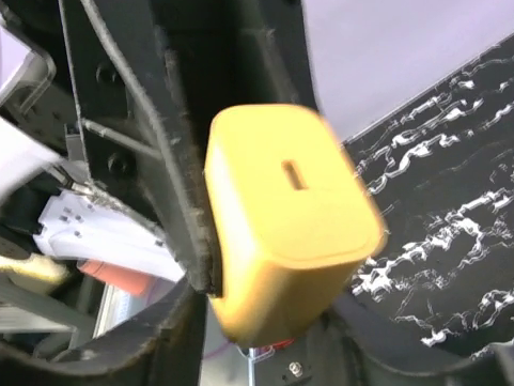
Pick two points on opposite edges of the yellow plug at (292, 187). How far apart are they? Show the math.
Physical span ≈ 5.3 cm
Edges: (288, 105), (301, 333)
Apparent span = √((301 - 288)² + (333 - 105)²) = 228 px
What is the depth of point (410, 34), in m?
0.602
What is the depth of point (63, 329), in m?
2.341
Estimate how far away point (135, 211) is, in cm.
12.7
